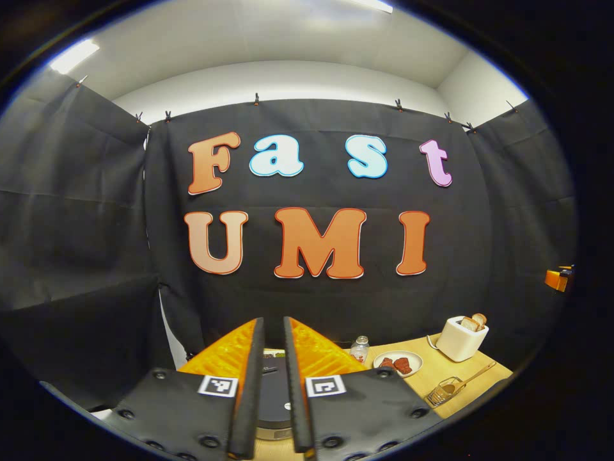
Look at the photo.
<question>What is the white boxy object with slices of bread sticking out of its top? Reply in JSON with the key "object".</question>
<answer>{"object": "toaster"}</answer>
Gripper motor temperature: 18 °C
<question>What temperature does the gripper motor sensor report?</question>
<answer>18 °C</answer>
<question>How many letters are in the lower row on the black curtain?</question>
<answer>Three letters.</answer>
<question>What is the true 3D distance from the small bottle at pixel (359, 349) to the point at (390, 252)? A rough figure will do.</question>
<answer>~45 centimeters.</answer>
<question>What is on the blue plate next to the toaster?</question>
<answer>The plate is white; it holds reddish-brown food.</answer>
